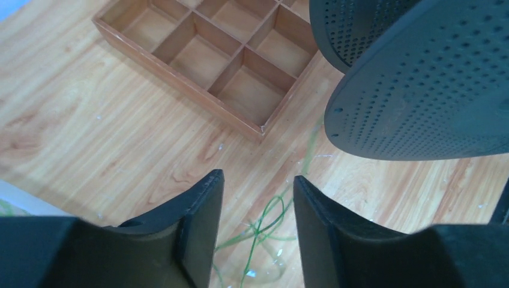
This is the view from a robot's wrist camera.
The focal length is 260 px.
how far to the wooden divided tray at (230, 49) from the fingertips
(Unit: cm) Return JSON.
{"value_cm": 26.3}
